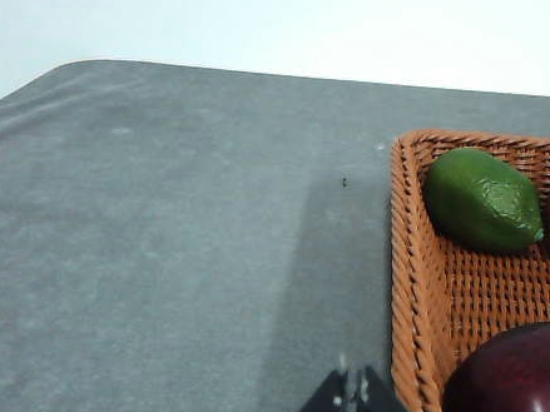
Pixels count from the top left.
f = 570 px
I need the length of the green fruit at (482, 204). -> 3.2 inches or so.
Estimate how far the green fruit at (482, 204) lies from the brown woven wicker basket at (457, 296) in the physical scene. -> Estimated: 2.3 inches.
Given the brown woven wicker basket and the dark red-purple round fruit at (540, 405), return the one closer to the camera. -> It's the dark red-purple round fruit.
is the green fruit at (482, 204) thinner than 5.4 inches across -> yes
Please report the distance between the lens and the green fruit at (482, 204). -> About 13.6 inches.
